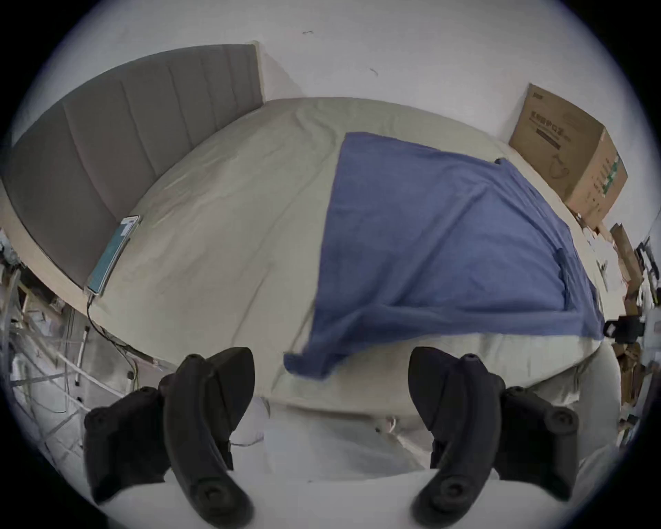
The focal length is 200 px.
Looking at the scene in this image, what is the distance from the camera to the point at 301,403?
0.13 metres

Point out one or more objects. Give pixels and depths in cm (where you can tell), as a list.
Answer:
- grey headboard [119,137]
- phone [112,250]
- shirt [440,244]: 22.0 cm
- bed [222,222]: 23.5 cm

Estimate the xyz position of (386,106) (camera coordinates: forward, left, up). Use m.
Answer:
(0.670, -0.252, 0.717)

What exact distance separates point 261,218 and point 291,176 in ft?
0.34

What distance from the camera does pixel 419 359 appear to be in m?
0.09

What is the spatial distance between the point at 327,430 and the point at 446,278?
0.622 feet

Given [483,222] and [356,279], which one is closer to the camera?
[356,279]

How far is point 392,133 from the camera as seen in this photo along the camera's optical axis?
17.00 inches

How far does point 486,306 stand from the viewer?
17.2cm

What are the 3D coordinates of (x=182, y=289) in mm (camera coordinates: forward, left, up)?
(179, 168, -27)

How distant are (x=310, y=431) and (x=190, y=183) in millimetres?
433

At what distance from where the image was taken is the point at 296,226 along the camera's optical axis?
230 millimetres

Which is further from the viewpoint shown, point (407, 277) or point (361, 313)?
point (407, 277)

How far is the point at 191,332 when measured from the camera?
154mm

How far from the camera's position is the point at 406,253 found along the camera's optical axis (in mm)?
210

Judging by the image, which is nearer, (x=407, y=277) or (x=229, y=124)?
(x=407, y=277)

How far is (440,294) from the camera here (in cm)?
18.2

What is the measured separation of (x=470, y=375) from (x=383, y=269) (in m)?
0.15
